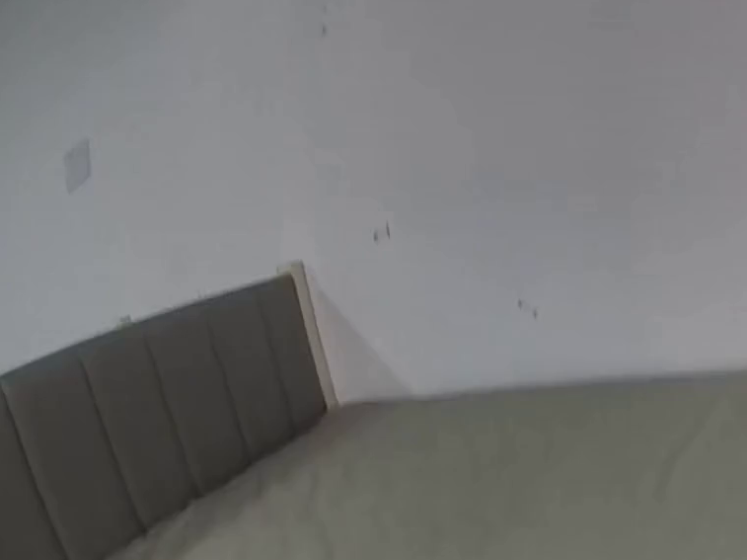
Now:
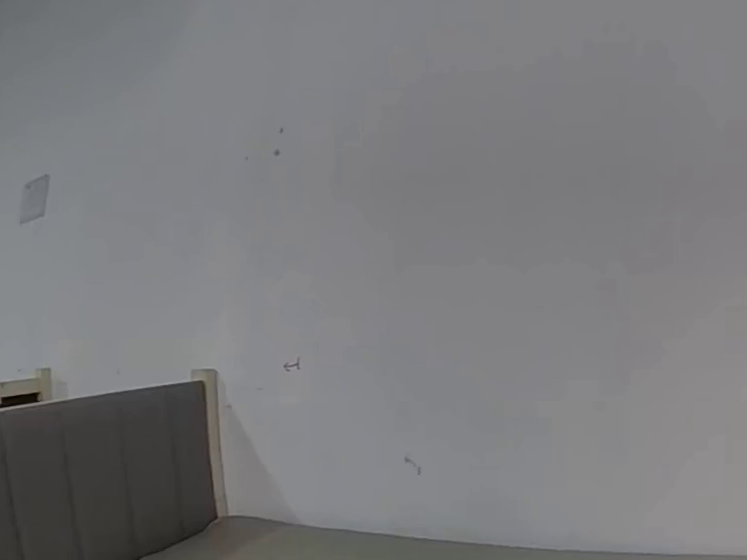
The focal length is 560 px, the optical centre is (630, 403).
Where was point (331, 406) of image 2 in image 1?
[429, 267]
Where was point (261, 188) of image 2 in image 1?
[314, 71]
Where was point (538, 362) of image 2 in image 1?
[645, 177]
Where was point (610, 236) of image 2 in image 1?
[700, 36]
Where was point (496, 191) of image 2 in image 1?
[569, 12]
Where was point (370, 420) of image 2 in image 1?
[473, 272]
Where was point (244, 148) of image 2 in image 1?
[287, 39]
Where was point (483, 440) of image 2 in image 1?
[597, 270]
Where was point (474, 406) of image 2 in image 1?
[583, 235]
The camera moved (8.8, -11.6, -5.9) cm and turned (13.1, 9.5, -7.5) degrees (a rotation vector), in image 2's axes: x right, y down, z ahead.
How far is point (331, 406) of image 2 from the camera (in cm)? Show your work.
In image 1: (429, 267)
Lens distortion: too large to triangulate
Depth ≈ 122.0 cm
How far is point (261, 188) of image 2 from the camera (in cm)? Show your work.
In image 1: (314, 71)
Lens distortion: too large to triangulate
Depth ≈ 116.2 cm
